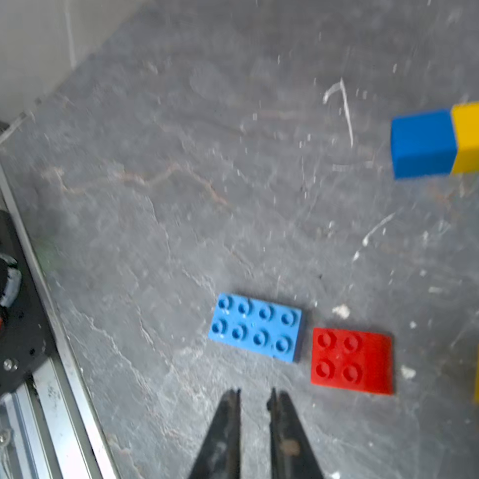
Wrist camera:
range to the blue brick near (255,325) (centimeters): 23
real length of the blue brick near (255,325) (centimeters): 6
